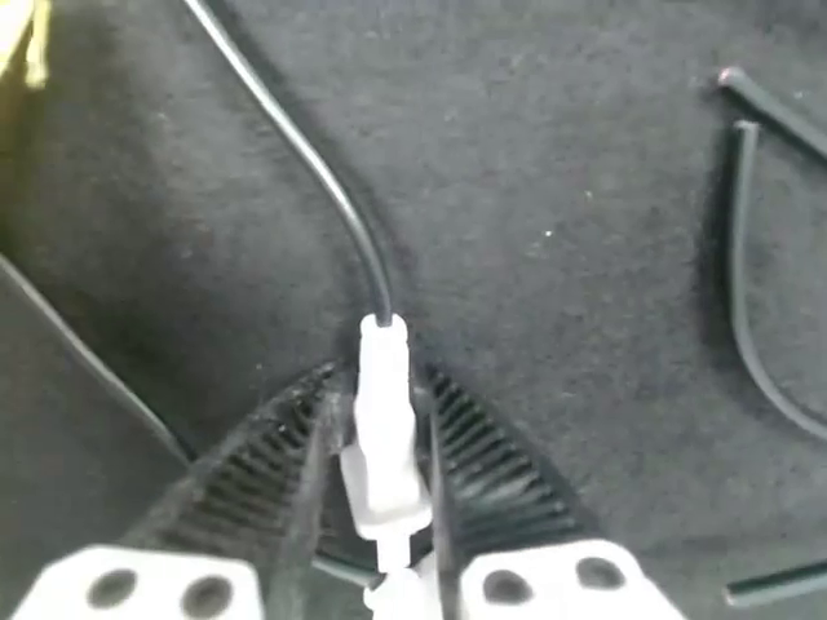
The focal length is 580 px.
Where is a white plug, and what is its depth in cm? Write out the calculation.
Location: (385, 487)
Edge pixels: (363, 320), (397, 568)
Span in pixels = √((397 − 363)² + (568 − 320)²) = 250 px
True span ≈ 5.3 cm
Depth = focal length × true span ÷ span in pixels = 580 × 5.3 ÷ 250 = 12.3 cm
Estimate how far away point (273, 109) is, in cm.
10.4
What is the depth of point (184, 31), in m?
0.100
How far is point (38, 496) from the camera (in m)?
0.136
